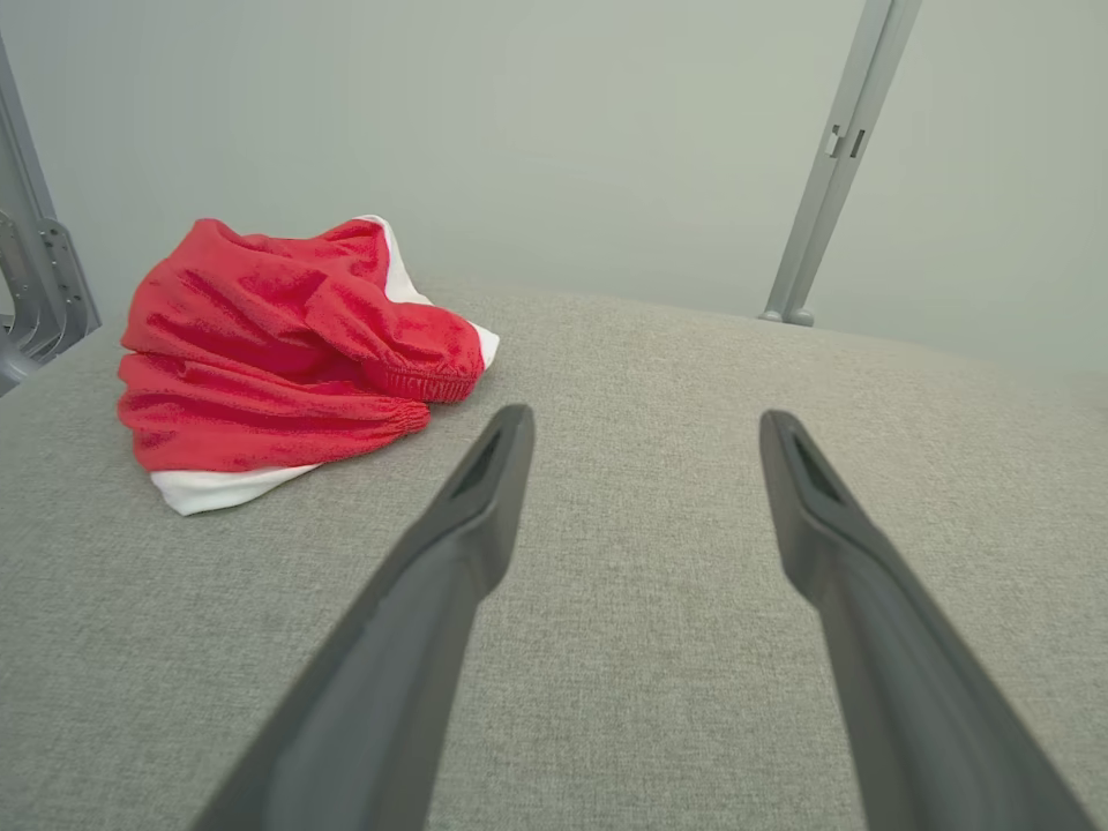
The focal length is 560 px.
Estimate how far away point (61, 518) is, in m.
0.221
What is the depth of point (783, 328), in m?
0.485
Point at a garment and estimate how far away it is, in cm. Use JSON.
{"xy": [292, 361], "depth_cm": 26.5}
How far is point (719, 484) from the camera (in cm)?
29.3
